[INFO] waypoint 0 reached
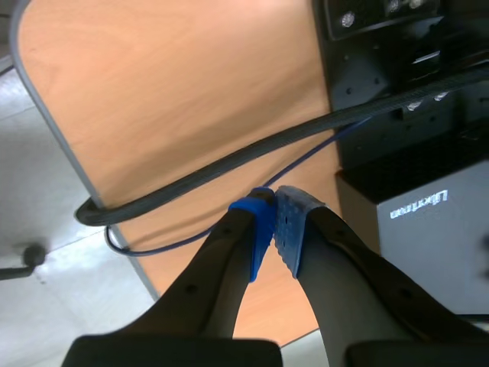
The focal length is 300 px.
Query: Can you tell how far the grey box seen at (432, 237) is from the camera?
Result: Approximately 0.290 m
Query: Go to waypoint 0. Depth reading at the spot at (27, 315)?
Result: Approximately 1.218 m
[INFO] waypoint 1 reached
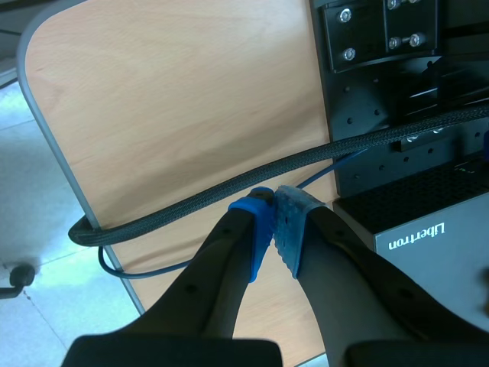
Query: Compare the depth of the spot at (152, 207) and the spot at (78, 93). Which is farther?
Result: The spot at (152, 207)
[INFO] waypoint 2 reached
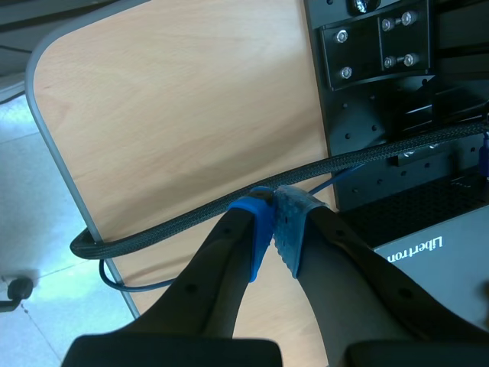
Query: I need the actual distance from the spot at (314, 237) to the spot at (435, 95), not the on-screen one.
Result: Approximately 0.216 m
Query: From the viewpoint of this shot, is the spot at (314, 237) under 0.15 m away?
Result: Yes
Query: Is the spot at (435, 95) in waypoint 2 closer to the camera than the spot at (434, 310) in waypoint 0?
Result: No
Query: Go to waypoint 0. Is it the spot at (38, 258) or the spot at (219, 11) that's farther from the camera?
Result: The spot at (38, 258)
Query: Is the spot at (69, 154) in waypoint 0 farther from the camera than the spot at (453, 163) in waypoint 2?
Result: No
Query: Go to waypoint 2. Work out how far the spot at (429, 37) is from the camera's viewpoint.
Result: Approximately 0.219 m
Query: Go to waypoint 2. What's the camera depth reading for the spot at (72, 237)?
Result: Approximately 1.078 m
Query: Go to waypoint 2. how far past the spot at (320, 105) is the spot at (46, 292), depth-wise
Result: Approximately 0.830 m
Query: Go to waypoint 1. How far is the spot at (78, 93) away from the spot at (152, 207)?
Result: Approximately 0.114 m
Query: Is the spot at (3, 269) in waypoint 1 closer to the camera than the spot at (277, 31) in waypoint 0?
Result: No
